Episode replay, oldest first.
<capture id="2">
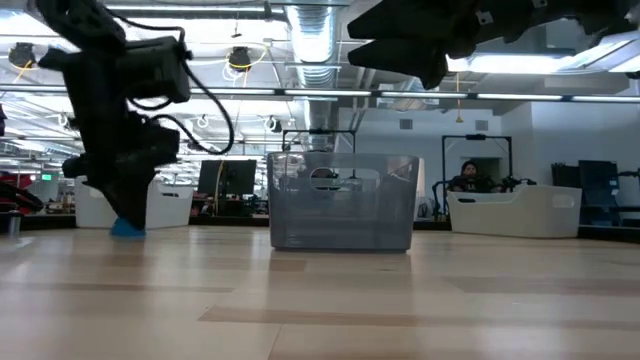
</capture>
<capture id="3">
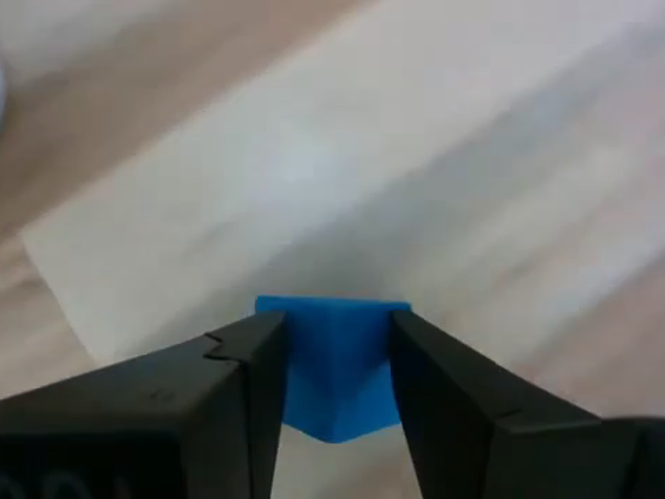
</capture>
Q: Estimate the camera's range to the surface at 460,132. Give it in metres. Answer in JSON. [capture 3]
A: {"value_m": 0.116}
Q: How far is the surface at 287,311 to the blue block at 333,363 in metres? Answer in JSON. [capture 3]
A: {"value_m": 0.016}
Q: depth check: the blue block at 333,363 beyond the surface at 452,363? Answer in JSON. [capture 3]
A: {"value": true}
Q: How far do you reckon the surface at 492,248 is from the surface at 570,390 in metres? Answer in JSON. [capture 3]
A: {"value_m": 0.040}
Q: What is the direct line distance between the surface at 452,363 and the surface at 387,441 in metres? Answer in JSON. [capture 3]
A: {"value_m": 0.047}
